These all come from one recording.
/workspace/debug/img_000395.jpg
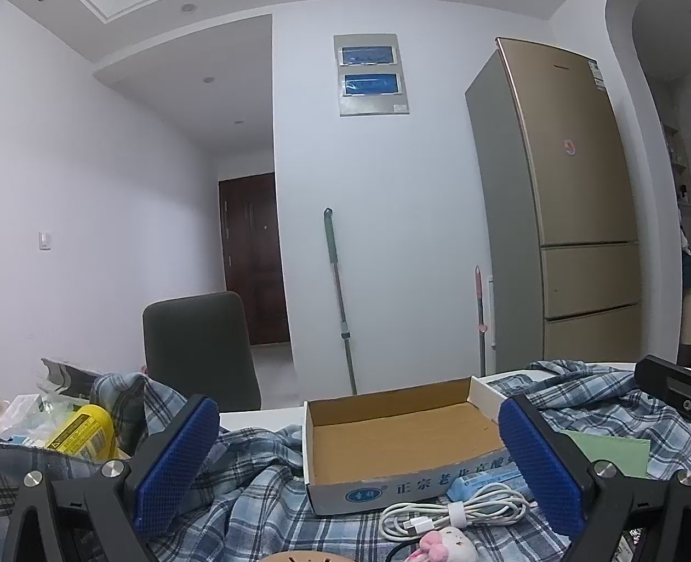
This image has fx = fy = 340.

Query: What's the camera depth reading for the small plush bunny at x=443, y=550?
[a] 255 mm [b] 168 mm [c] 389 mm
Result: b
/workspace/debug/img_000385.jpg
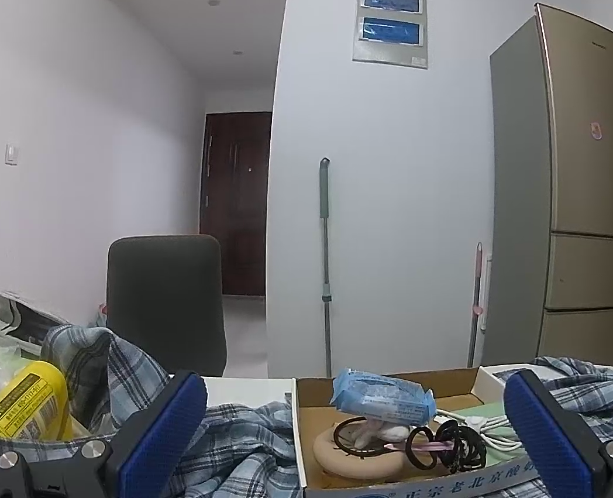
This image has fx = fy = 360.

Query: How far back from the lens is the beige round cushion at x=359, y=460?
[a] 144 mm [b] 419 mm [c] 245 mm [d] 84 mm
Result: c
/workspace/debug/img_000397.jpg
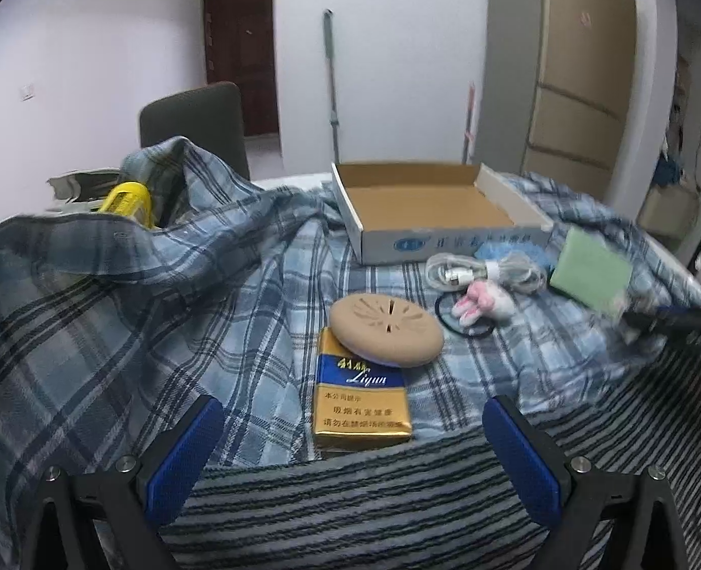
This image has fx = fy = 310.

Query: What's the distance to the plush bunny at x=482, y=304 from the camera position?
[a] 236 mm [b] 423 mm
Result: a
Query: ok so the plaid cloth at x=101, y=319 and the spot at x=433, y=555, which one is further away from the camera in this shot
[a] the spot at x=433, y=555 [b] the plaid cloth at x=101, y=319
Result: b
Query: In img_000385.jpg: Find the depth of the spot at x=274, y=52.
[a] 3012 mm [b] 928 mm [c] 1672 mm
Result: a
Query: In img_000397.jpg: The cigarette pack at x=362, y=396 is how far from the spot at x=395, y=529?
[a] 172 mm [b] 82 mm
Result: b
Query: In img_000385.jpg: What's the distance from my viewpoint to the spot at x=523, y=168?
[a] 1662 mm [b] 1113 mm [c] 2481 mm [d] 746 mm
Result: b
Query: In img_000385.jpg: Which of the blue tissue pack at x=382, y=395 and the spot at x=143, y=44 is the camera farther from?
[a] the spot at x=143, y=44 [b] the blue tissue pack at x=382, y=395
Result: a
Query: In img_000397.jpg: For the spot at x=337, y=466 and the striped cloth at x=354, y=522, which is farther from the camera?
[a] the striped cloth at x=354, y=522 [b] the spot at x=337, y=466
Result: b
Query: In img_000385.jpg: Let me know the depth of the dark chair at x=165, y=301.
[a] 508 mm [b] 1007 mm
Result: b
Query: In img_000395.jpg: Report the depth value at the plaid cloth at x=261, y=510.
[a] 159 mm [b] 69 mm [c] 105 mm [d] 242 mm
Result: d
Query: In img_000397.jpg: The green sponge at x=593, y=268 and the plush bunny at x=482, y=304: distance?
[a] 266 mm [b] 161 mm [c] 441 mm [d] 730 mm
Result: b
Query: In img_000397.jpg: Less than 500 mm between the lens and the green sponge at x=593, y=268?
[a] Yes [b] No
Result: a
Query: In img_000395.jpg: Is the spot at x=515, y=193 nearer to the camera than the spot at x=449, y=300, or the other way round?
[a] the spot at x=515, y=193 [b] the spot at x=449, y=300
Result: a
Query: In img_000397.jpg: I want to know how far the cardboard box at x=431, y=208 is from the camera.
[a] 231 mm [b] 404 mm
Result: b
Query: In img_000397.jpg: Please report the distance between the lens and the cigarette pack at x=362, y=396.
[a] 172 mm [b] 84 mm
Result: a
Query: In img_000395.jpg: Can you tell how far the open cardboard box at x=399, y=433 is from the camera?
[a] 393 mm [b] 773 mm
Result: a
